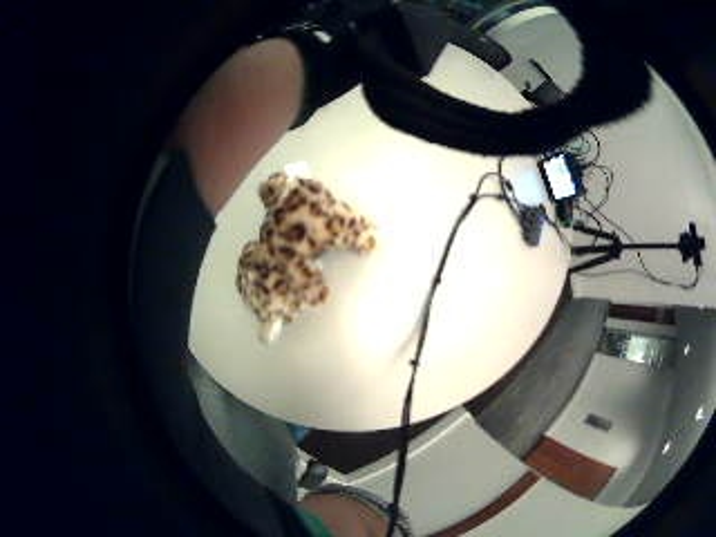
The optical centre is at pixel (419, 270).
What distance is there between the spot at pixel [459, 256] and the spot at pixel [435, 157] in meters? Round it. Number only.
0.17
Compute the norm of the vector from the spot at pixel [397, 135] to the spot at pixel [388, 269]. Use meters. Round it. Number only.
0.22
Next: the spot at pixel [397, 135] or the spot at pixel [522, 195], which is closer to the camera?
spot at pixel [397, 135]
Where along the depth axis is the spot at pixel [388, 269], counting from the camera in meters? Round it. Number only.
0.24
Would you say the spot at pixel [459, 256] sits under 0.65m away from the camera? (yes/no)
yes
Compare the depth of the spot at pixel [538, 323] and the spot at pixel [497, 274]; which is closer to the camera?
spot at pixel [497, 274]
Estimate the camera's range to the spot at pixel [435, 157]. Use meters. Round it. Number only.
0.27
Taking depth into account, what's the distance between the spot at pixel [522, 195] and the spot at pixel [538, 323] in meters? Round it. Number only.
0.31
